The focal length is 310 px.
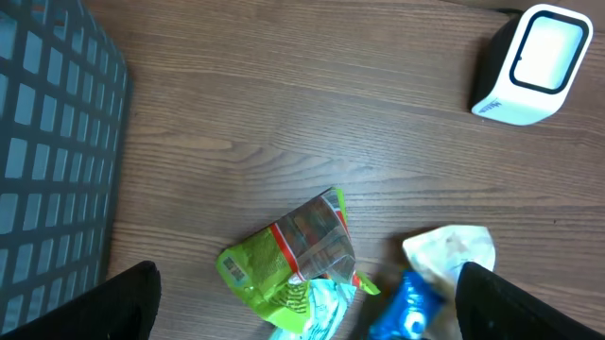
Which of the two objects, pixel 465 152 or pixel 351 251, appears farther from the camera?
pixel 465 152

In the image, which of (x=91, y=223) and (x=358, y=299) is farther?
(x=358, y=299)

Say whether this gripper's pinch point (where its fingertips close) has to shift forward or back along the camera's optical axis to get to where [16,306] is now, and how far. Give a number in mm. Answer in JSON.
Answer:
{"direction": "forward", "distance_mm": 121}

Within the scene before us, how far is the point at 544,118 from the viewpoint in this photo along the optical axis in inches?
17.00

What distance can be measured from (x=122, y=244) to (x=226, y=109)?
0.702 ft

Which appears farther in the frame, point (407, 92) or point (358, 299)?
point (407, 92)

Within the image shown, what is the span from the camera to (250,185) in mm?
396

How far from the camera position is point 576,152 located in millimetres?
430

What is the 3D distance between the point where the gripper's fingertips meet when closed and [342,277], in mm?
236

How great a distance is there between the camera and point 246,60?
41.1 cm

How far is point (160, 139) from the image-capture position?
39.4 cm

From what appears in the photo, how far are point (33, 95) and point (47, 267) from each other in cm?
13.6

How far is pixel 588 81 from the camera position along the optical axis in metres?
0.441

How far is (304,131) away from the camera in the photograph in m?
0.407

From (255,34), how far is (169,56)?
11.8 centimetres

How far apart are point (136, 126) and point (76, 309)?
1.248 feet

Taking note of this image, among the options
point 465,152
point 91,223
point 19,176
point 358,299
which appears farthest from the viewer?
point 465,152

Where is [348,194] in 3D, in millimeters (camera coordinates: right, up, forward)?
(58, -30, 403)

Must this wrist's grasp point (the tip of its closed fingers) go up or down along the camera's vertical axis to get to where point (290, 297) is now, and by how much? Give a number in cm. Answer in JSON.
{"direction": "down", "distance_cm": 10.1}

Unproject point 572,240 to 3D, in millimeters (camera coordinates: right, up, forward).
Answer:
(370, -95, 418)

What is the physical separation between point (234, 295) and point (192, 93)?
0.264 m

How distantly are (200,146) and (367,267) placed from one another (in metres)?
0.266

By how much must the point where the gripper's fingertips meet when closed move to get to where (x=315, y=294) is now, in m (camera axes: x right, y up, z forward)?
(0.013, -0.102, 0.244)

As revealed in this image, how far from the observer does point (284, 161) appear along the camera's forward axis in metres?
0.402

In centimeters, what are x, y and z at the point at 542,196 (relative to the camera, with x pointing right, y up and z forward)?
(33.0, -3.5, 42.1)

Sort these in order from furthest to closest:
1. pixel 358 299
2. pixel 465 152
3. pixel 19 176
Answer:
pixel 465 152 > pixel 358 299 > pixel 19 176

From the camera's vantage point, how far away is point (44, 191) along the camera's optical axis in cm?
23.2
